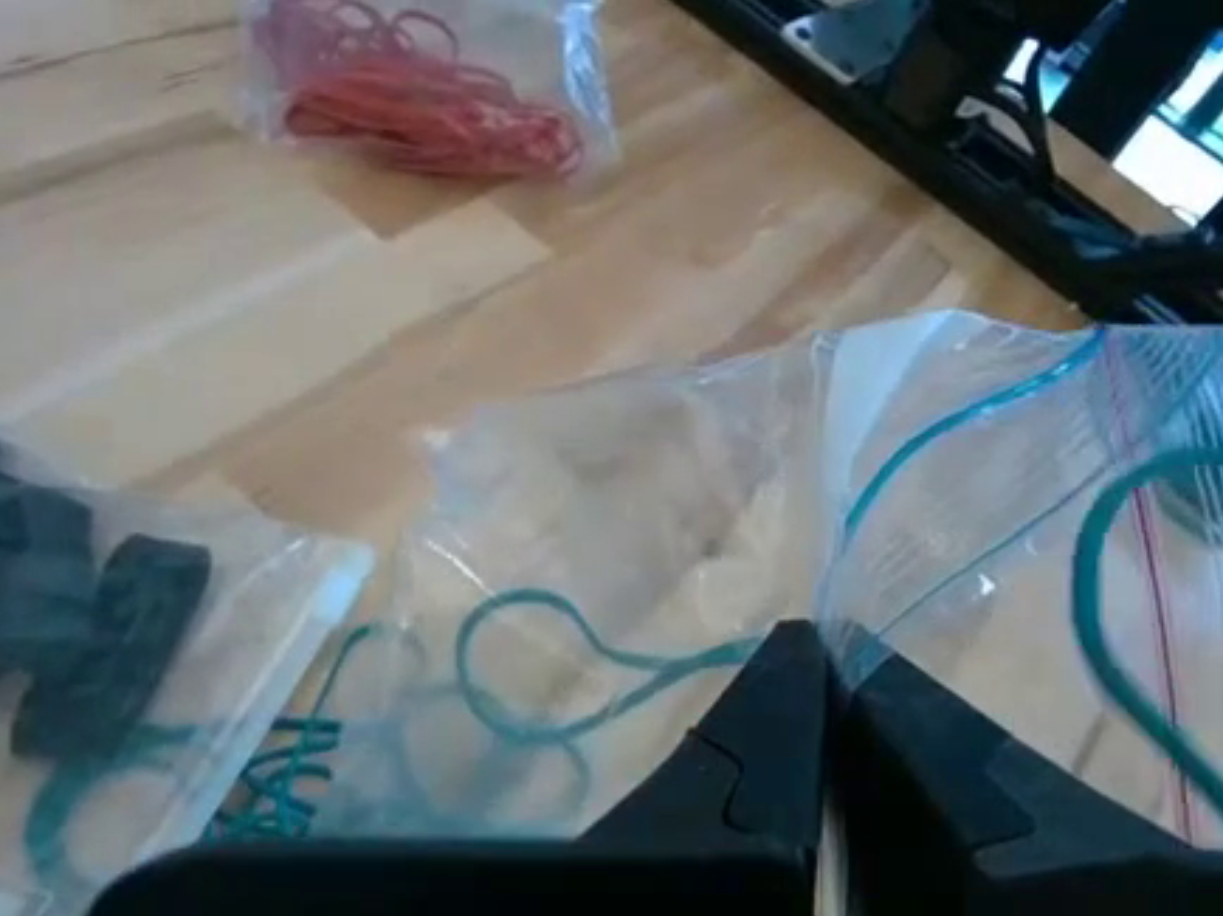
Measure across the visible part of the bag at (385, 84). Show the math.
True span ≈ 14.5 cm
Endpoints: (249, 84), (604, 84)
Apparent span = 604 - 249 = 355 px
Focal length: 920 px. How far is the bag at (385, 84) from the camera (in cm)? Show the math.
Distance = focal length × true span / apparent span = 920 × 14.5 / 355 = 37.6 cm
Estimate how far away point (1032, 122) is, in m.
0.504
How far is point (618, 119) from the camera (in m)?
0.438
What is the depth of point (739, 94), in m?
0.492
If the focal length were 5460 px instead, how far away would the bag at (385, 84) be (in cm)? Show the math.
Distance = focal length × true span / apparent span = 5460 × 14.5 / 355 = 223.0 cm
